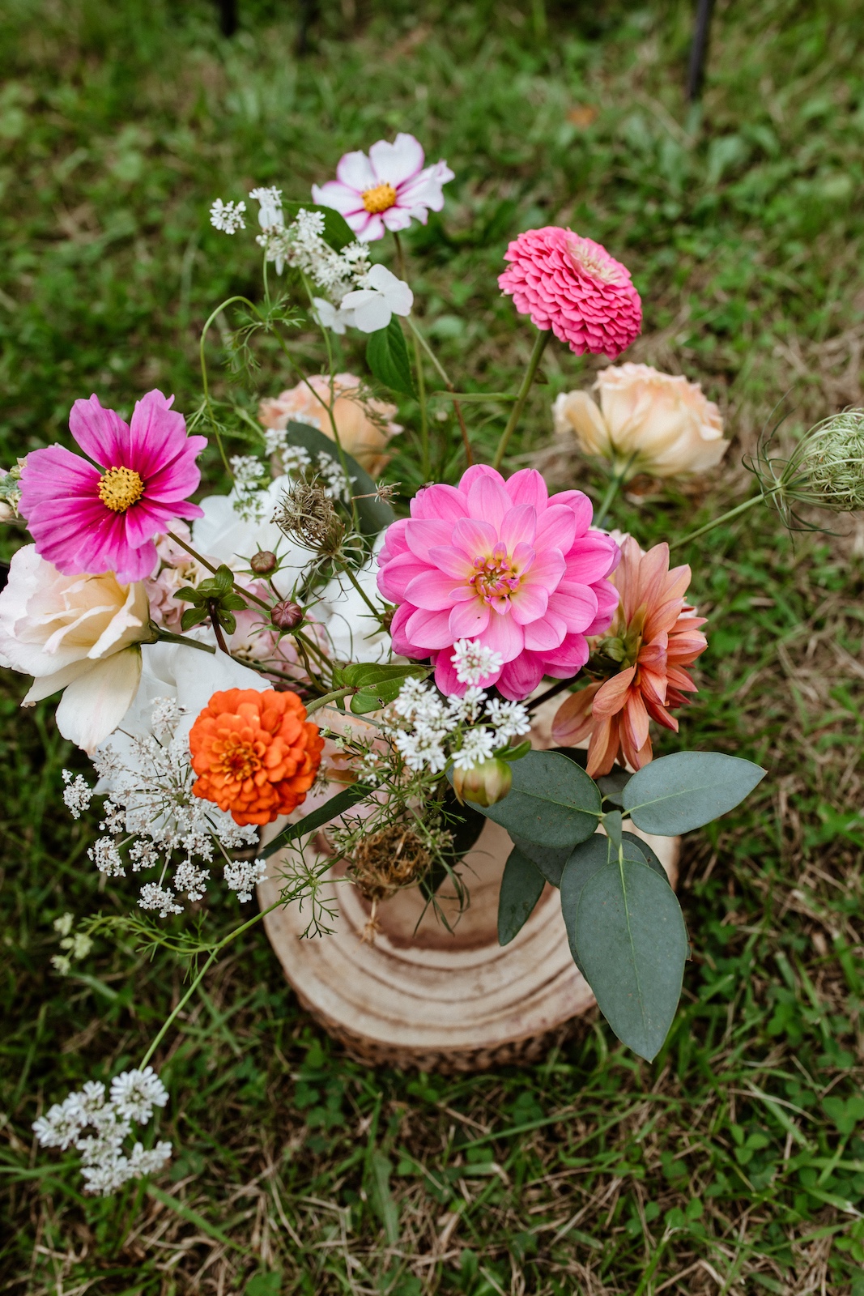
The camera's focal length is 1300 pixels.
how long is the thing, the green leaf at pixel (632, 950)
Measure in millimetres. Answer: 85 mm
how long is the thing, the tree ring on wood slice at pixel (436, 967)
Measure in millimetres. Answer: 244 mm
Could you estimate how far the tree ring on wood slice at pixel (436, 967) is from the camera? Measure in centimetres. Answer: 79.2 cm
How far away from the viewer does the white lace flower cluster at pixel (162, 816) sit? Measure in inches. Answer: 23.7 in
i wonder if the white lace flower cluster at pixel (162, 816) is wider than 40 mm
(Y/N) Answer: Y
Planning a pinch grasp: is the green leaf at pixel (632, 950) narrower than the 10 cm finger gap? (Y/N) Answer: Y
